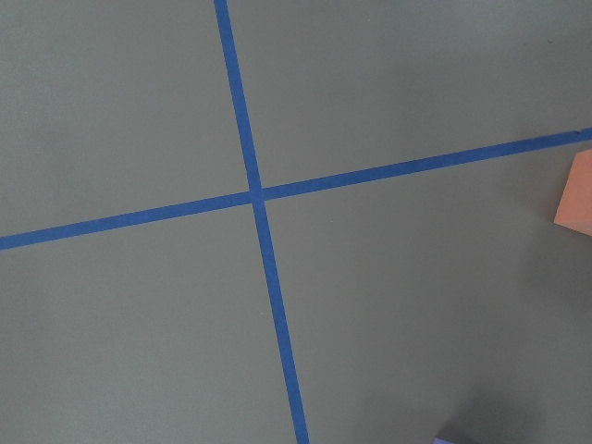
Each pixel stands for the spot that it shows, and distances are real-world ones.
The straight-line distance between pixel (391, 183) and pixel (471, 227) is 0.074 m.
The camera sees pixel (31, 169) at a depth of 0.343 m.
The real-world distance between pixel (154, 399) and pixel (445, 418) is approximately 0.236 m.
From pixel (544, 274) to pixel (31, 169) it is 0.423 m.
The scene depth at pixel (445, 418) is 0.350 m.
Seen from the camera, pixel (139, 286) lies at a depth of 0.345 m.
